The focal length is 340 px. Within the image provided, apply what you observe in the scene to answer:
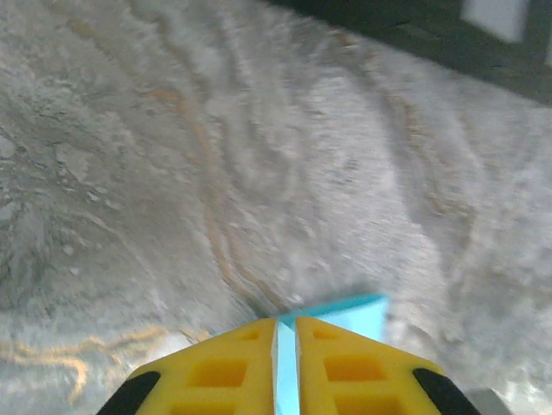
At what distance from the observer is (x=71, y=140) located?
96 millimetres

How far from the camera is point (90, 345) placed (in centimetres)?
10.9

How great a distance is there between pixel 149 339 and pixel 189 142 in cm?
7.0

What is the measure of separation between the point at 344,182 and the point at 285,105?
0.047 m

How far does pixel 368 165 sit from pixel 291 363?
0.101 meters

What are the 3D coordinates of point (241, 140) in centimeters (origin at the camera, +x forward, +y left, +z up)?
(12.6, 1.3, 2.4)

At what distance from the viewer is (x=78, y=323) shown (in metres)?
0.106

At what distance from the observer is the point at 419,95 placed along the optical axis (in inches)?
6.94

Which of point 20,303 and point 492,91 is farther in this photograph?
point 492,91

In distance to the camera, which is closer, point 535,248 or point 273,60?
point 273,60

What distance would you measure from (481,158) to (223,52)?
0.189m

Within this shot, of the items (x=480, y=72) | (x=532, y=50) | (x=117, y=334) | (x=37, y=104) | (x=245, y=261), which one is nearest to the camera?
(x=37, y=104)

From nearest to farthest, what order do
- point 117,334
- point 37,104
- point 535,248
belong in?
1. point 37,104
2. point 117,334
3. point 535,248

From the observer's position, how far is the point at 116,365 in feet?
0.376

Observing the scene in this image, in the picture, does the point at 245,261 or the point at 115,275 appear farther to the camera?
the point at 245,261

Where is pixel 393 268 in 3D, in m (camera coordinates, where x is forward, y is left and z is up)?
(0.190, -0.065, -0.034)

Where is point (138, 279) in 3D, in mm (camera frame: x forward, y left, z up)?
(113, 46, -24)

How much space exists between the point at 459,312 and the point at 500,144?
12.2 cm

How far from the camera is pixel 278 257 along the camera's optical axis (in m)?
0.144

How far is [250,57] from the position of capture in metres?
0.122

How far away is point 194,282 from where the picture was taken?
0.410 feet

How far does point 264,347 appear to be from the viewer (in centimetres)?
7.2

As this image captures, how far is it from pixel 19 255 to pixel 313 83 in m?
0.116
